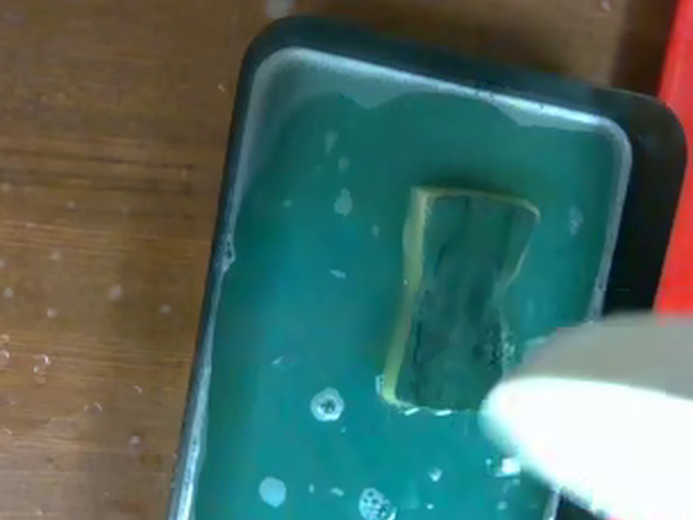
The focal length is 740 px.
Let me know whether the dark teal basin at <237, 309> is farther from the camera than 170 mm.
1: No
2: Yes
2
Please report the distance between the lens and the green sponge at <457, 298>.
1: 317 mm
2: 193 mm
1
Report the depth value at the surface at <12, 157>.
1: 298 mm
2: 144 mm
1
